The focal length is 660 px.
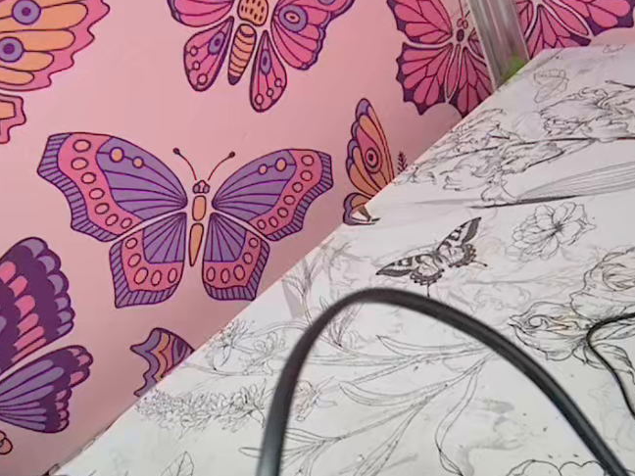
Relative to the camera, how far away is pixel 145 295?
24.64 inches

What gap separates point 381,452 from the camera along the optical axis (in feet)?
1.285

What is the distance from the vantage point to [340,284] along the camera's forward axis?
1.829ft

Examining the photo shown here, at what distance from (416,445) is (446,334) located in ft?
0.290

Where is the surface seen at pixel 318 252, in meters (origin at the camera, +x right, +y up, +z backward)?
(-0.002, -0.013, -0.616)

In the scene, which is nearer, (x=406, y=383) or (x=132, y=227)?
(x=406, y=383)

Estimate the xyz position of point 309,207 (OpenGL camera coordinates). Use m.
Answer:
(-0.012, 0.029, -0.709)

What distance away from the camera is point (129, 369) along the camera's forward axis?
62.9 centimetres

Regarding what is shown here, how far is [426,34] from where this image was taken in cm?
75.4

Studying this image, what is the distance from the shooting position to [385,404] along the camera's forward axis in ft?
1.383

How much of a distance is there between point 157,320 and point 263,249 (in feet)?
0.423

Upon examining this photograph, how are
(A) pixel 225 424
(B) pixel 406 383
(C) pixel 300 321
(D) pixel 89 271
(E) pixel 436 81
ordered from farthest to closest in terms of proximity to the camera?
1. (E) pixel 436 81
2. (D) pixel 89 271
3. (C) pixel 300 321
4. (A) pixel 225 424
5. (B) pixel 406 383

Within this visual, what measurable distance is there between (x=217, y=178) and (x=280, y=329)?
0.174 metres

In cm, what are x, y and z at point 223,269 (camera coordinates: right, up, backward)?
(-9.8, -3.1, -66.5)

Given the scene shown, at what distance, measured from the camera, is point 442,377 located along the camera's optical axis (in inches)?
16.50

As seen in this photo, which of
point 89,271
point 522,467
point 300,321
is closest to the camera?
point 522,467

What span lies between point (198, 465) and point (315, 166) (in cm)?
34.2

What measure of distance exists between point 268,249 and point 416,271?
0.211m

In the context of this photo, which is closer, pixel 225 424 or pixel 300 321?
pixel 225 424

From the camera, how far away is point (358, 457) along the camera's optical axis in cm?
39.5

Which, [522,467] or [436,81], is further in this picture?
[436,81]

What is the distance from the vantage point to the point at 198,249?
0.647m

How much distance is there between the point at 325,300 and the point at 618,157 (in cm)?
24.5
